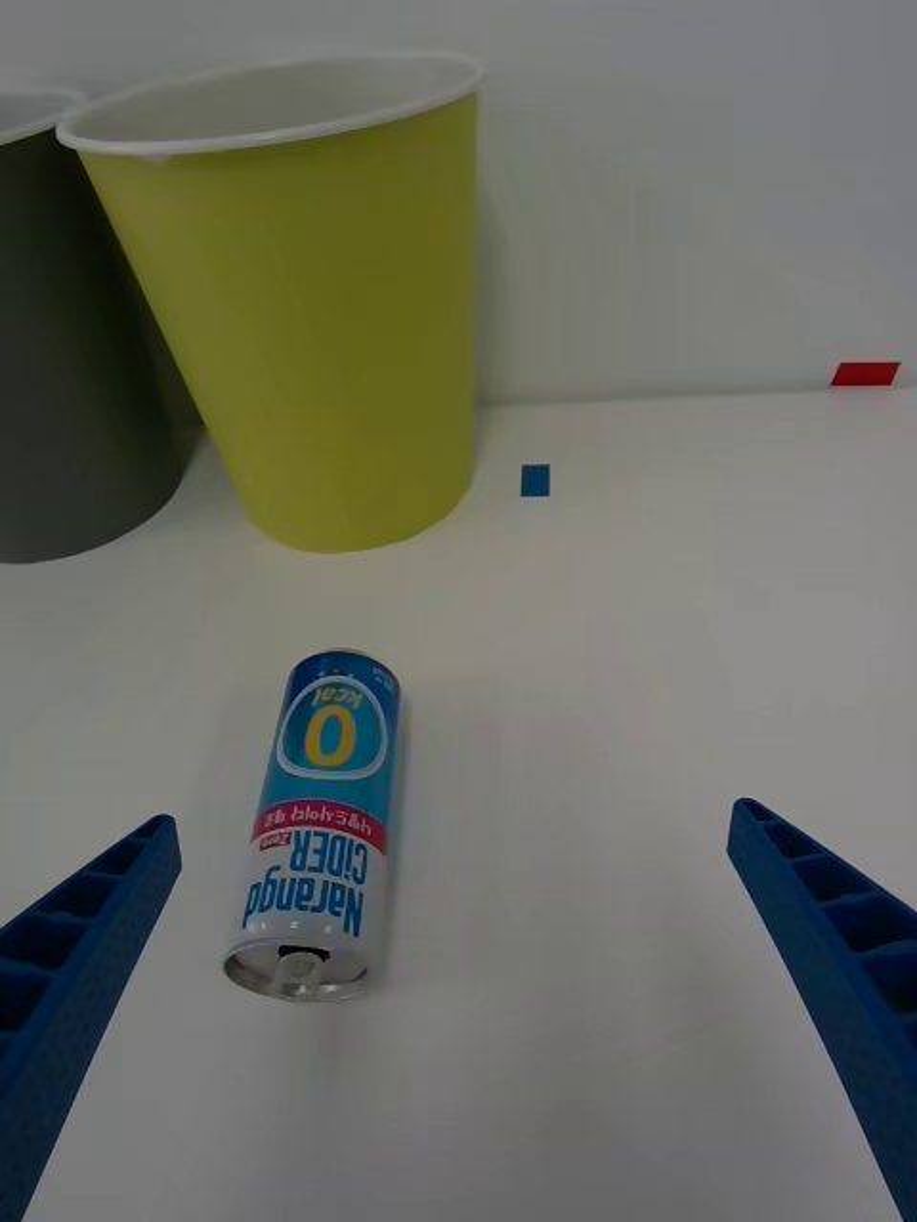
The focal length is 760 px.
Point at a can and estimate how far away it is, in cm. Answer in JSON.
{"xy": [314, 902], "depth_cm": 25.1}
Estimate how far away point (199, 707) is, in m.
0.386
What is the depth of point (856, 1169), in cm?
22.7
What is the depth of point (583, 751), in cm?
34.6
